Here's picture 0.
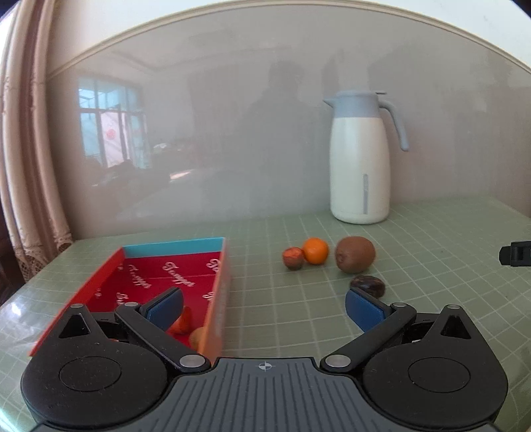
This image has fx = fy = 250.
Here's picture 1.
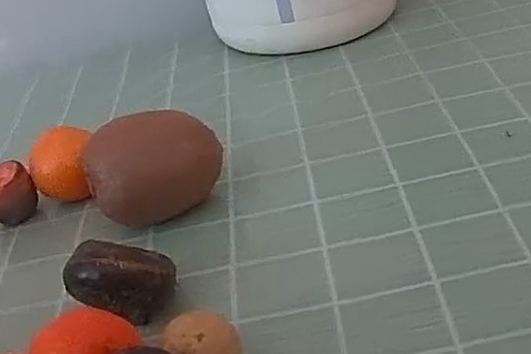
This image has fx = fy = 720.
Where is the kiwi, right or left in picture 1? left
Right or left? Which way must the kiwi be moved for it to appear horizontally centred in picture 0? left
